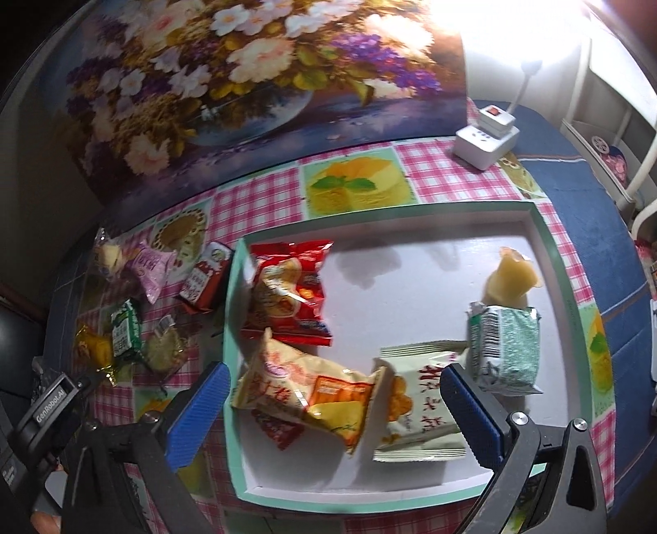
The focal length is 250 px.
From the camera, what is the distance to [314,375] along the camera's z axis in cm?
16.6

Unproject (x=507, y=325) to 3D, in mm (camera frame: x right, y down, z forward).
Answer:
(127, 26, 150)

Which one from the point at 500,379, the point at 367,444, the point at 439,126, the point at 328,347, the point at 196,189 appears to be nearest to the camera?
the point at 500,379

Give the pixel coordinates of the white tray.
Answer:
(550, 263)

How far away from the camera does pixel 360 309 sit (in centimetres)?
20.4

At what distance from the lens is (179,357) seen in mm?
209

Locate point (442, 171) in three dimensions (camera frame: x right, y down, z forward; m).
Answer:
(0.125, -0.134, 0.246)

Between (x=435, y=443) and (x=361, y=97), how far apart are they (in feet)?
1.136

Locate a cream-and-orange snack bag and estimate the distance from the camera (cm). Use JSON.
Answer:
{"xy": [304, 394], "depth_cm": 15.3}

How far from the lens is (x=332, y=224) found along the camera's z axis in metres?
0.216

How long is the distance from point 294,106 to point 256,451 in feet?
1.169

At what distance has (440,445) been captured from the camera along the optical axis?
0.141 meters

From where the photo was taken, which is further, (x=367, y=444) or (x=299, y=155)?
(x=299, y=155)

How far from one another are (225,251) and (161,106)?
226 millimetres

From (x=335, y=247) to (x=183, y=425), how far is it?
0.193 meters

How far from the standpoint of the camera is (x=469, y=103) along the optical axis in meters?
0.276

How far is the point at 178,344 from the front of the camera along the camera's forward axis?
208 mm

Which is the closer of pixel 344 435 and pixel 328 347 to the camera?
pixel 344 435

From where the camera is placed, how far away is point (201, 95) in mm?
204
